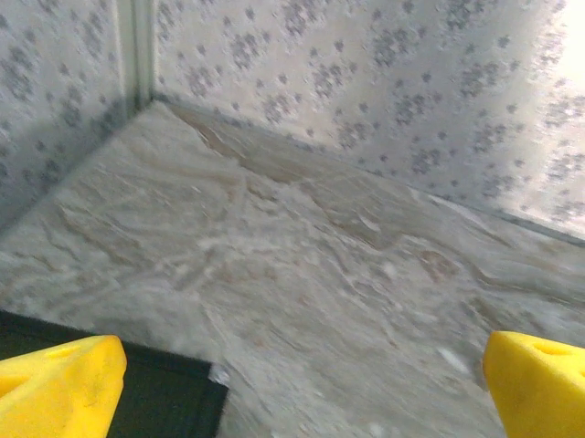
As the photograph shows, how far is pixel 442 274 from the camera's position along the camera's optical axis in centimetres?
43.0

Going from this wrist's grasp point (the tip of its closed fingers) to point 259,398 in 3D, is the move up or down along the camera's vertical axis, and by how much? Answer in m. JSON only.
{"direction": "down", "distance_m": 0.109}

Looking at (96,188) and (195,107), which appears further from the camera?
(195,107)

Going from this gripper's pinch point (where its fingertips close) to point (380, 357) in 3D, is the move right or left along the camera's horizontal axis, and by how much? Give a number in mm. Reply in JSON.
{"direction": "right", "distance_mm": 78}

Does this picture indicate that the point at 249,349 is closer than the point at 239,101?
Yes

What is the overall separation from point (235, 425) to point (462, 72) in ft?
1.485

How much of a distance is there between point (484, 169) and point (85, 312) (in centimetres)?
52.0

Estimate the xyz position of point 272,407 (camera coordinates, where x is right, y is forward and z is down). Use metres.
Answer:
(-0.019, 0.285, 0.150)

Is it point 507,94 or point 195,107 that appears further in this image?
point 195,107

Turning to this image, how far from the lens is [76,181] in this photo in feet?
1.270

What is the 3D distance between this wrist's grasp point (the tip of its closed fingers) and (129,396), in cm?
18.0

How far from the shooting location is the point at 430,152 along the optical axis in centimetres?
51.4

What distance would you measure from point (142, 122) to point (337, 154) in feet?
0.920

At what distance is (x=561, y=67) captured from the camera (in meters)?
0.415

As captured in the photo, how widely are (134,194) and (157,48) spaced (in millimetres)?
232

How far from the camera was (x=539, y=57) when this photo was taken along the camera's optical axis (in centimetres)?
41.3

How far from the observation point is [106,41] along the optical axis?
1.417ft

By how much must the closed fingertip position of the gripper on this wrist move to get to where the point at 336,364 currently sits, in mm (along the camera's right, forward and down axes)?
(35, 230, 96)

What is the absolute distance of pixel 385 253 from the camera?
43.0cm

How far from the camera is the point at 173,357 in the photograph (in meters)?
0.232

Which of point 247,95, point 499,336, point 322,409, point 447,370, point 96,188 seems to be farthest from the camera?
point 247,95

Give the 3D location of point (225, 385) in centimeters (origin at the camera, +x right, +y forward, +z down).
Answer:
(-4.6, 23.0, 10.7)

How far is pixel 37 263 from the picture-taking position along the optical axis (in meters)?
0.315

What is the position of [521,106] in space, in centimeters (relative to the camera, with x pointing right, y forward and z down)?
(28.4, 44.9, -14.4)

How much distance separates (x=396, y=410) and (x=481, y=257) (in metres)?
0.251

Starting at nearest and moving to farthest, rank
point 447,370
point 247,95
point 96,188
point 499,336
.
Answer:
1. point 499,336
2. point 447,370
3. point 96,188
4. point 247,95

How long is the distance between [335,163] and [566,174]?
12.71 inches
